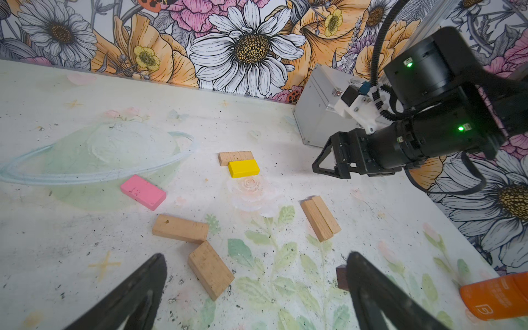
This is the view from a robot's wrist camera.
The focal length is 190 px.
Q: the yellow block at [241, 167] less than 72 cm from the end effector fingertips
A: Yep.
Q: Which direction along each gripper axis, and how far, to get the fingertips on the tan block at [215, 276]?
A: In gripper coordinates, the offset from the fingertips to the tan block at [215, 276] is 5 cm to the left, 14 cm down and 9 cm forward.
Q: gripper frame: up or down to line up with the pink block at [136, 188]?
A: To aim directly at the pink block at [136, 188], the end effector must shift, in its own frame, down.
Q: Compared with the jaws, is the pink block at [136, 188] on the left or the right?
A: Going by the photo, left.
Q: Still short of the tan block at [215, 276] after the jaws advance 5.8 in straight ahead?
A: Nope.
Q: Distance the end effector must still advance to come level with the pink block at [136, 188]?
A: About 18 cm.
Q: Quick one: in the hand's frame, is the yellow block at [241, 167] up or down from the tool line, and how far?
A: The up/down move of the end effector in its own frame that lines it up with the yellow block at [241, 167] is 10 cm down.
